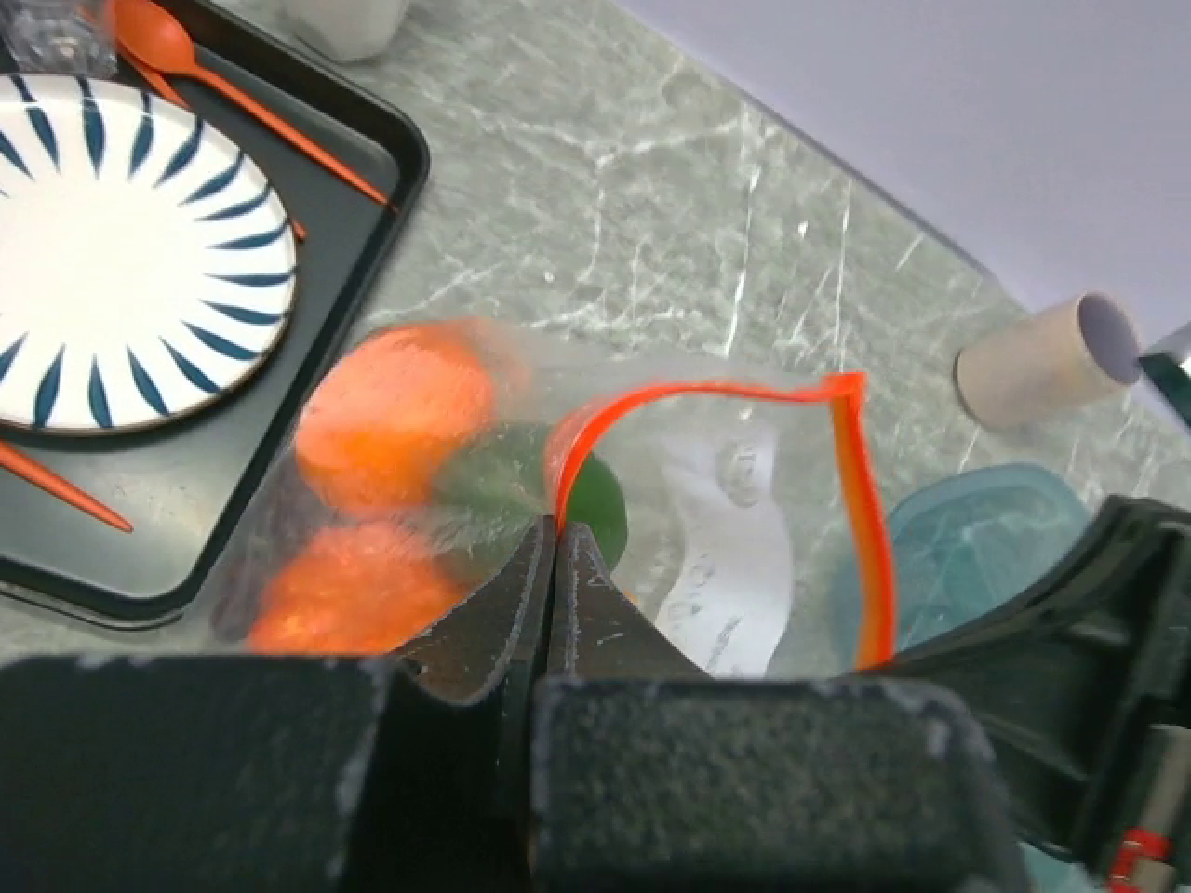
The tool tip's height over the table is 28.4 centimeters.
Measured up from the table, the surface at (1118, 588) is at 30.0 centimeters.
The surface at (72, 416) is 1.5 centimeters above the table.
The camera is 42.2 centimeters above the table.
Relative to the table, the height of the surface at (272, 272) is 1.6 centimeters.
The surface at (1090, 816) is 28.3 centimeters above the table.
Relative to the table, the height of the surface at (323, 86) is 1.6 centimeters.
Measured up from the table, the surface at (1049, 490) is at 7.2 centimeters.
